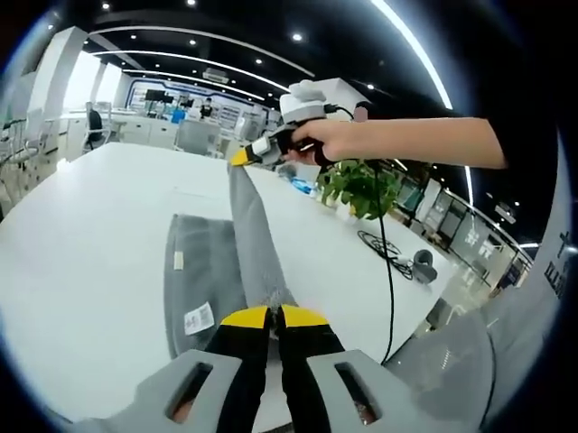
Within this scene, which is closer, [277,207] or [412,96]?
[277,207]

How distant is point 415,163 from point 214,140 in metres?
2.501

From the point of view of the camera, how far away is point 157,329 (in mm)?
165

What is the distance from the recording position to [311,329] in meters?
0.077

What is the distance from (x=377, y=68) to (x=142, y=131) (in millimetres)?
3722

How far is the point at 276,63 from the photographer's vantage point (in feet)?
10.979

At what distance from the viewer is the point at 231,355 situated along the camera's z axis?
58 mm

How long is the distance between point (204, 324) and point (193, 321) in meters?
0.022

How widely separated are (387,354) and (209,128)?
2.750 meters

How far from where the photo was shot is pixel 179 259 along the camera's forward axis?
0.937 feet

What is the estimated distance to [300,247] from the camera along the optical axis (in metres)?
0.488

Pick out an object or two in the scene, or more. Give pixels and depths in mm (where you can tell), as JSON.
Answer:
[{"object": "black cable", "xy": [393, 260]}, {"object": "white table", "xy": [81, 234]}, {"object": "potted green plant", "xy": [361, 188], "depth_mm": 760}, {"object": "grey towel", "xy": [212, 280], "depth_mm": 281}]

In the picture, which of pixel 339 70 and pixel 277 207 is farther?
pixel 339 70

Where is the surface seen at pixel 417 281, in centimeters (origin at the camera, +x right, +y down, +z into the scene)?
(51.2, 23.4, 56.6)

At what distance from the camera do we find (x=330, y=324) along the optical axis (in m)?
0.284

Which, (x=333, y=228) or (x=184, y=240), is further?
(x=333, y=228)

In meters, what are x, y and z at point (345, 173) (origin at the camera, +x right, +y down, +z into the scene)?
(0.287, -0.213, 0.827)

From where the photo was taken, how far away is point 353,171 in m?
0.796
